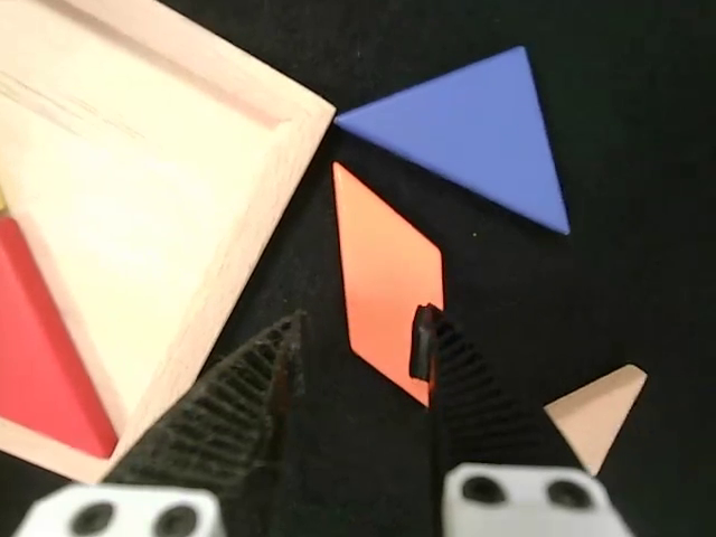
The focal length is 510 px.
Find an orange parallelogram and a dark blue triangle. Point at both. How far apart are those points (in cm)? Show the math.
Orange parallelogram: at (387, 274), depth ≈ 13.6 cm
Dark blue triangle: at (470, 128), depth ≈ 12.5 cm
Offset across the image ≈ 4.1 cm
Depth offset = 13.6 - 12.5 = 1.1 cm
Total distance = √(offset across the image² + depth offset²) = √(4.1² + 1.1²) = 4.2 cm
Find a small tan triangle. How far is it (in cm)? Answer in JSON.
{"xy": [599, 413], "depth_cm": 14.5}
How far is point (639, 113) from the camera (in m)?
0.14
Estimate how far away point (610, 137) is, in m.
0.14
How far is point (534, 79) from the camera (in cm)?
13.1
